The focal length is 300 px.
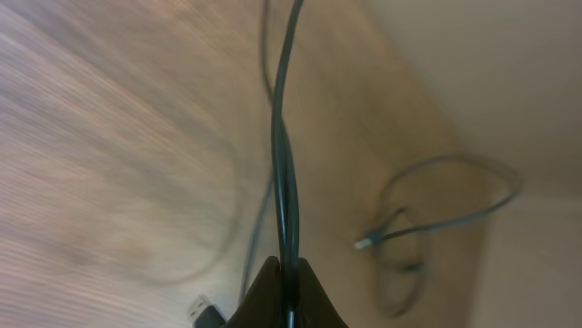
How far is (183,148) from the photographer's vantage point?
207 mm

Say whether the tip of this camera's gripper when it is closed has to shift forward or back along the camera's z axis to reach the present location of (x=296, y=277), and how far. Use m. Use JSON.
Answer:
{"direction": "back", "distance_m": 0.018}

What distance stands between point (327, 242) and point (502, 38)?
11.29 inches

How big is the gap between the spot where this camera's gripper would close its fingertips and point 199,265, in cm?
13.9

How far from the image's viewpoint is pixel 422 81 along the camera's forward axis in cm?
40.9

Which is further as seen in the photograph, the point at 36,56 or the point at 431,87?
the point at 431,87

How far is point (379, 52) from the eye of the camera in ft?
1.153

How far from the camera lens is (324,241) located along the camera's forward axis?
0.289m

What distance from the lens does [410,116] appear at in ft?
1.278

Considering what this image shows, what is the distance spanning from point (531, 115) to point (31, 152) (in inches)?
20.52

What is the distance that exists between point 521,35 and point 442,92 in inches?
4.65

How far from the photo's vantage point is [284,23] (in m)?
0.264

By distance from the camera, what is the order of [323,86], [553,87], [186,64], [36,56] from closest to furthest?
[36,56], [186,64], [323,86], [553,87]

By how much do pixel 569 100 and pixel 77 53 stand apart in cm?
49.2

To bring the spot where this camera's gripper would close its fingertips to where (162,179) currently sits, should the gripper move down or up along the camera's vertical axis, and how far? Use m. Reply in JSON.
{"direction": "up", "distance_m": 0.024}

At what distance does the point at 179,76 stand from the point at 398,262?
0.325 meters

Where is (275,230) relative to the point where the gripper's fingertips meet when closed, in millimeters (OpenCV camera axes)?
(-11, 23, 158)

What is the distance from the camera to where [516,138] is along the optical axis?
437mm

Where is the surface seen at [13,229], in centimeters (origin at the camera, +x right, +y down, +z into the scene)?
(-14.3, 3.4, 15.2)

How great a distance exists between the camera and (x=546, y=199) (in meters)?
0.497

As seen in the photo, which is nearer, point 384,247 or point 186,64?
point 186,64

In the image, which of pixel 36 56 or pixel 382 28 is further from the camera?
pixel 382 28

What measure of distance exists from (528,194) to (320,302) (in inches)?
24.25

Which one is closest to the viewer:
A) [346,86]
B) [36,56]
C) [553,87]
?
[36,56]

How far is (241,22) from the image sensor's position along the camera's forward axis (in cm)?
23.8

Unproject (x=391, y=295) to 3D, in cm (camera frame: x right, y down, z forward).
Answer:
(12.5, 16.0, 35.5)

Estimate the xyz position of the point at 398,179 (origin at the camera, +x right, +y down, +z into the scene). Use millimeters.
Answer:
(139, 21, 370)
